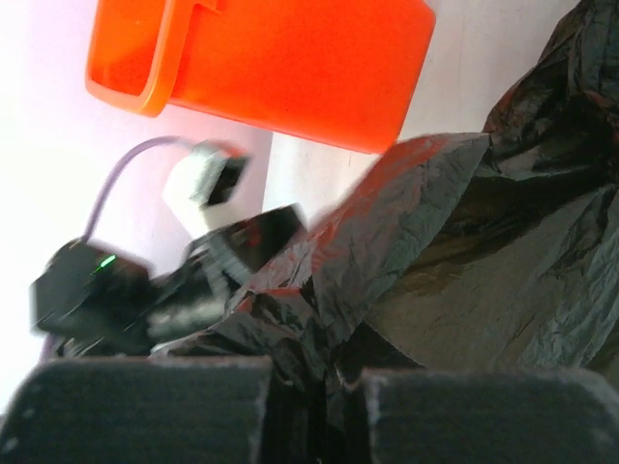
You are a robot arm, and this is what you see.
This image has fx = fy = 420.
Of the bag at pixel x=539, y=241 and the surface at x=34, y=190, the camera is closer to the bag at pixel x=539, y=241.
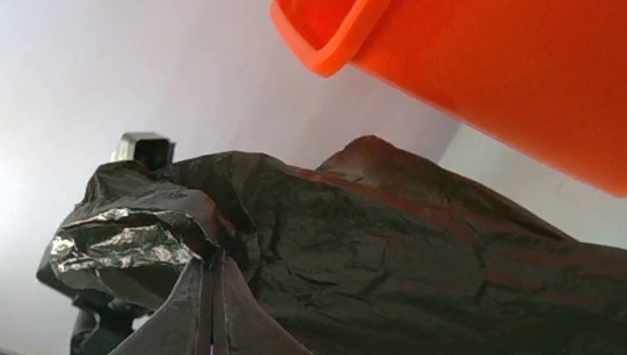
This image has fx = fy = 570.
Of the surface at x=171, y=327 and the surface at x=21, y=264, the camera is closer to the surface at x=171, y=327.
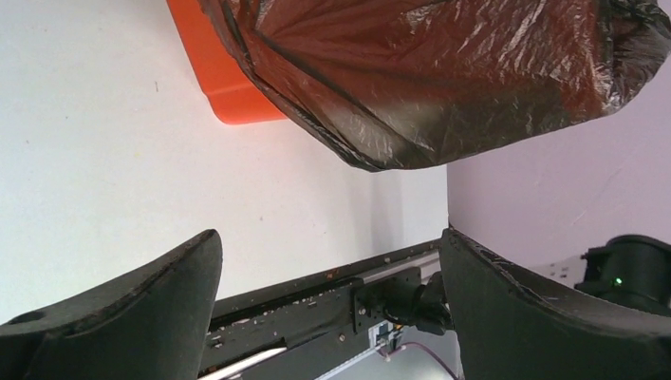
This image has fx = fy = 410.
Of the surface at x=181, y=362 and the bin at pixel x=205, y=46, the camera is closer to the surface at x=181, y=362.
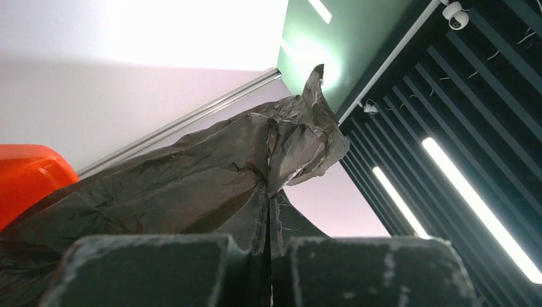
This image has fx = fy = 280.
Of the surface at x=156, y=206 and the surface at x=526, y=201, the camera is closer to the surface at x=156, y=206.
